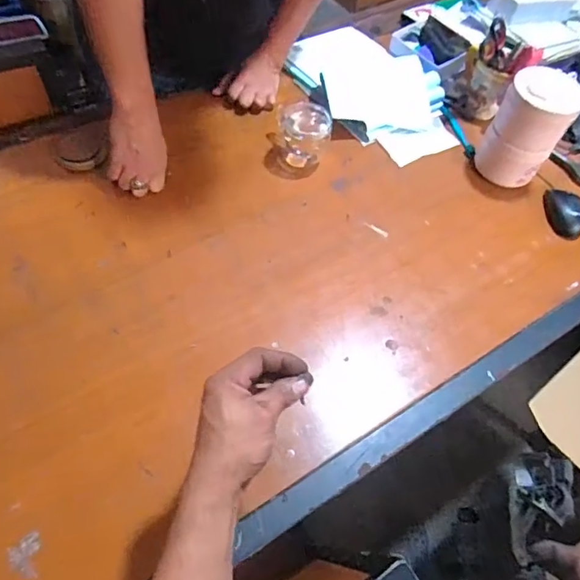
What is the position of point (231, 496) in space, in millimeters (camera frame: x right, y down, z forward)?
(-46, 159, 375)

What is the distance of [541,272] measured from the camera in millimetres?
785

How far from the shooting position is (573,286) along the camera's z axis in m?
0.790

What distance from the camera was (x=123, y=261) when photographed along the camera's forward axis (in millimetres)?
760

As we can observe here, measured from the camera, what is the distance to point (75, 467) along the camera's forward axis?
57.8 cm

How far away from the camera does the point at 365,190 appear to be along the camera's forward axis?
90.1cm

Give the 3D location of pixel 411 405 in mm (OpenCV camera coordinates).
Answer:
(163, 155, 654)

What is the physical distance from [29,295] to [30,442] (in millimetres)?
226

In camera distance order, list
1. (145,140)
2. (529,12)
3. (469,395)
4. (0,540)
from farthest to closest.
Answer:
1. (529,12)
2. (145,140)
3. (469,395)
4. (0,540)

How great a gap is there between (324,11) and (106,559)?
2604mm

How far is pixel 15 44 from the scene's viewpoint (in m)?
2.045

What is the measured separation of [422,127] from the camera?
0.996m

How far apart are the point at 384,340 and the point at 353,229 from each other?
0.234 metres

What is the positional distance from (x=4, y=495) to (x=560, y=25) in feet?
4.562

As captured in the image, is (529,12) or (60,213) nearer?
(60,213)

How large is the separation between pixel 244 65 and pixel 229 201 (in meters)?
0.357

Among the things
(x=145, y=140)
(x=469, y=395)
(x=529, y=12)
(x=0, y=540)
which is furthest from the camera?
(x=529, y=12)

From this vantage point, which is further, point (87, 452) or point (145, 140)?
point (145, 140)

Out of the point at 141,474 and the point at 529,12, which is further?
the point at 529,12

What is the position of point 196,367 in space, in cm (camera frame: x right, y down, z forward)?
(-12.7, 10.6, 66.0)

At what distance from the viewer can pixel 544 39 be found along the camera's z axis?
44.46 inches

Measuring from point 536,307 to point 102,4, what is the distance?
2.529 ft

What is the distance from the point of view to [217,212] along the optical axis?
2.723 ft
